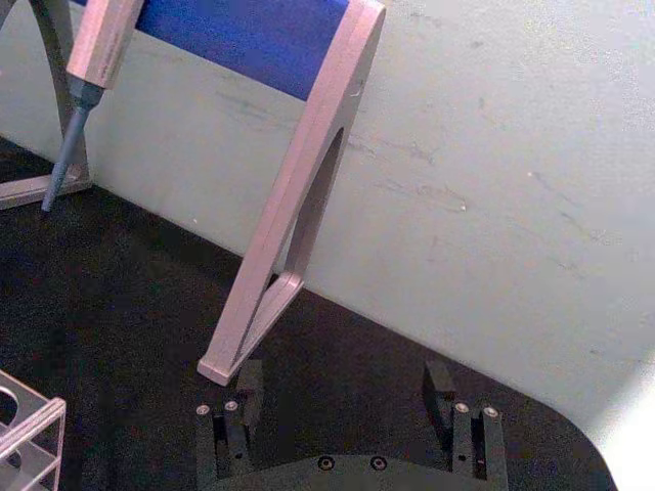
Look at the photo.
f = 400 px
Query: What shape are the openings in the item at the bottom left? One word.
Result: Round
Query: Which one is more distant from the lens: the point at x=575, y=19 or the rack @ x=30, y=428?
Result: Depth comparison of the point at x=575, y=19 and the rack @ x=30, y=428: the farther is the point at x=575, y=19.
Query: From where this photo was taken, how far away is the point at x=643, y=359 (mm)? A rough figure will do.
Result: The depth of the point at x=643, y=359 is 386 millimeters.
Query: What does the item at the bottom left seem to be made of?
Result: Clear plastic
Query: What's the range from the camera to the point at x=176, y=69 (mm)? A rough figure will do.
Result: The point at x=176, y=69 has a depth from the camera of 415 millimeters.
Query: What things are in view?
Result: Pipette, stand, clear rack, gripper, wall
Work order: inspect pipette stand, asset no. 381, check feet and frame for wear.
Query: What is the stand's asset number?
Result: The stand's asset number is 381.
